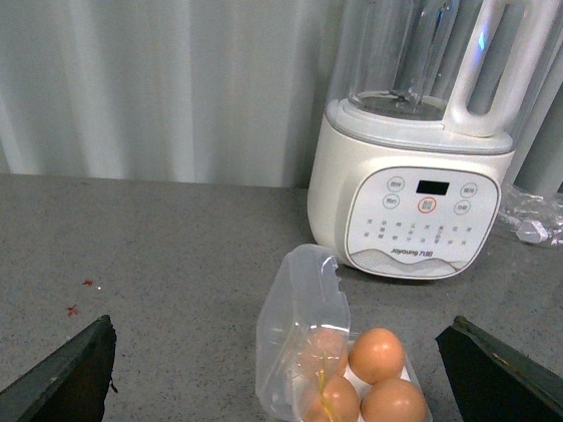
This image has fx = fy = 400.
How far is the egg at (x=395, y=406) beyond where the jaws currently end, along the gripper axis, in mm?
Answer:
About 104 millimeters.
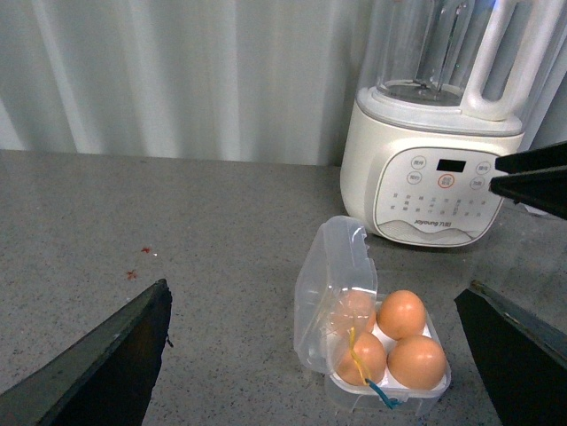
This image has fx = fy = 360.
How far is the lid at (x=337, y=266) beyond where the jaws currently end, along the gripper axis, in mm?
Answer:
About 112 millimeters.
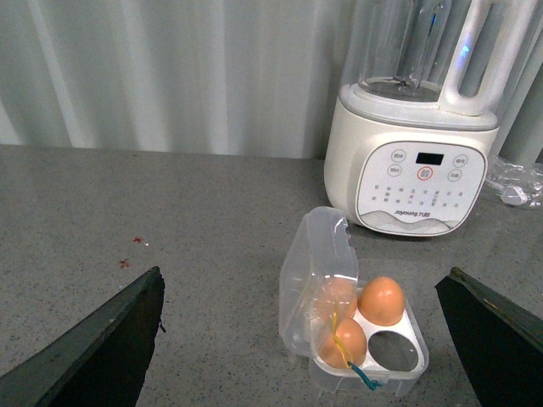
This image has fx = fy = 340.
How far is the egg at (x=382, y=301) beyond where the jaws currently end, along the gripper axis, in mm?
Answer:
About 148 millimeters.
